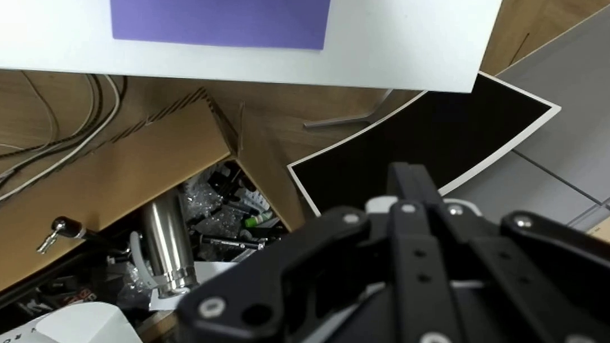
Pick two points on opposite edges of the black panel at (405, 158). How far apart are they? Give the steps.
Physical size ≈ 71.4 cm
Opposite edges: (312, 209), (526, 92)
Size in the image = √((526 − 312)² + (209 − 92)²) = 244 px
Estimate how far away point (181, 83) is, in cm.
123.3
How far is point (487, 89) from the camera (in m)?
1.306
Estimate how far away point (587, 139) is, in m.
1.237
